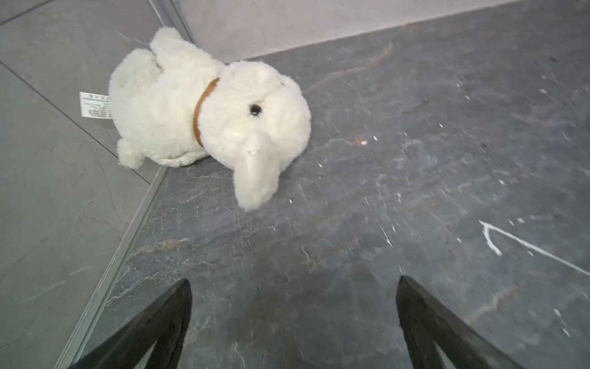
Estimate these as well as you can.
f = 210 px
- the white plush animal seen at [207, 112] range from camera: 7.8 in
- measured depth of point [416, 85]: 11.6 in
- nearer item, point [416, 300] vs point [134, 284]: point [416, 300]
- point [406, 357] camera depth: 5.5 in
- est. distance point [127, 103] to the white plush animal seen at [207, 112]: 4.3 in
